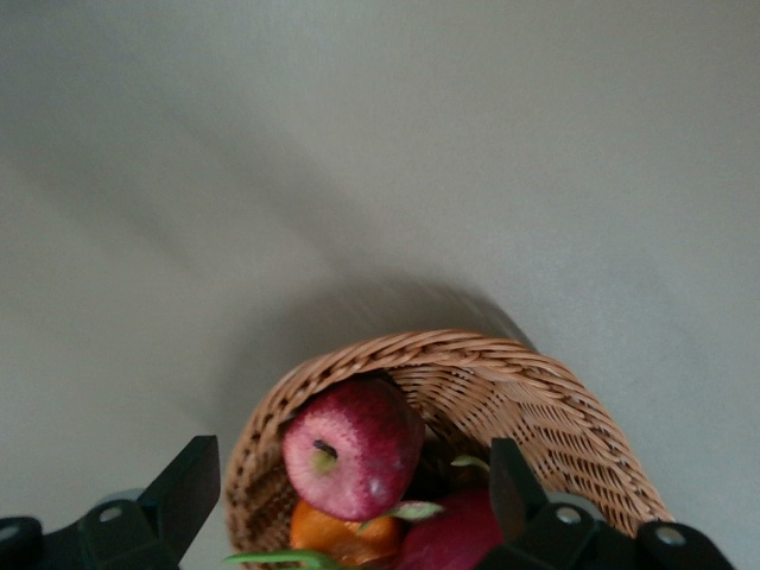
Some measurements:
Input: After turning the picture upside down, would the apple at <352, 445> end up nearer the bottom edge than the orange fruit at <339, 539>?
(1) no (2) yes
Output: 2
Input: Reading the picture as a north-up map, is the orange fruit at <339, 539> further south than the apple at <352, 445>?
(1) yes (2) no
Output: 1
